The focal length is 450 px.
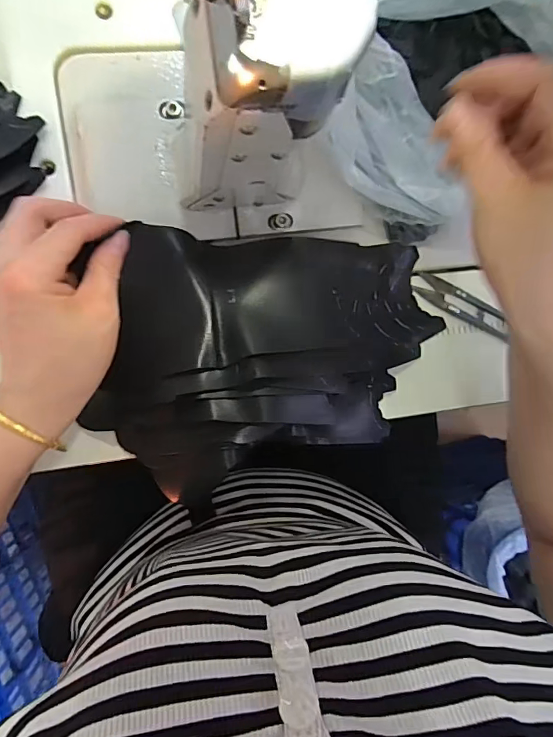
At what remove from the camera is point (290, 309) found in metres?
0.314

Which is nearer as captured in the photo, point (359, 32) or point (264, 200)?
point (359, 32)

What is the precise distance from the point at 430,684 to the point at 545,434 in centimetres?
17.6

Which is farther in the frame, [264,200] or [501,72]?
[264,200]

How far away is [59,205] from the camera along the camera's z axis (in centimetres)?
27.5

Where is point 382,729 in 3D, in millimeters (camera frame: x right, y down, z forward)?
(42, 142, 180)

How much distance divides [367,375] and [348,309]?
55 mm

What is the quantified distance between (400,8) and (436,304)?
205 millimetres

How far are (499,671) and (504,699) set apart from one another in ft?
0.034

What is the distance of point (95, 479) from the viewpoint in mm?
439

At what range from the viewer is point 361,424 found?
359 millimetres

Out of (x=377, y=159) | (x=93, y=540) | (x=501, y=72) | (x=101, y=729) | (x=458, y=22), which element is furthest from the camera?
(x=93, y=540)

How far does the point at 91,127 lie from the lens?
1.050 ft

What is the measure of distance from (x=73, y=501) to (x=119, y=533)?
0.062 metres

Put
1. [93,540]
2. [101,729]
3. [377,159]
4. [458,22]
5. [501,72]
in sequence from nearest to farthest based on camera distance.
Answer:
[101,729] < [501,72] < [377,159] < [458,22] < [93,540]

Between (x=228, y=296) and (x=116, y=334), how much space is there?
0.077 m

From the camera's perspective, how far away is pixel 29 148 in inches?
12.45

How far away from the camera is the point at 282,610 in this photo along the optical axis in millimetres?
218

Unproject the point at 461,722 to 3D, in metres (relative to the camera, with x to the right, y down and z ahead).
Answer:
(0.073, 0.140, 0.179)

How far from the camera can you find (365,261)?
34.6 centimetres

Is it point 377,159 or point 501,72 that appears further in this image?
point 377,159

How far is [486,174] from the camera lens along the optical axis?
22.4cm

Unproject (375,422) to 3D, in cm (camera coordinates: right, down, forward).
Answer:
(7.9, 4.3, 36.0)
